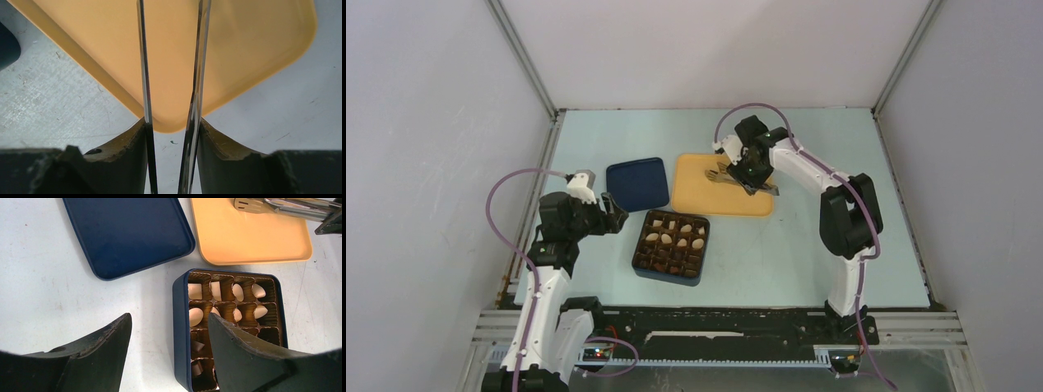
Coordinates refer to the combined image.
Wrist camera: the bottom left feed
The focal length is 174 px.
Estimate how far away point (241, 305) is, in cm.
31.6
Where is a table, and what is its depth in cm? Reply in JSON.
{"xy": [36, 278], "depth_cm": 24.2}
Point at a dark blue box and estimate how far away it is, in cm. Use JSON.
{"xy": [180, 319], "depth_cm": 26.4}
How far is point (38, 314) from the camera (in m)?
0.24
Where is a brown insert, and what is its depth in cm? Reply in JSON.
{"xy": [226, 304], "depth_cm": 30.1}
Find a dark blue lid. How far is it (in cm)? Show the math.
Position in the image: (124, 235)
Edge pixels: (79, 242), (181, 207)
Apparent span = sqrt((181 - 79)^2 + (242 - 207)^2) = 108 px
Actual span: about 19.3 cm
Distance = focal length * actual span / apparent span = 174 * 19.3 / 108 = 31.1 cm
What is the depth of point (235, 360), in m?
0.09
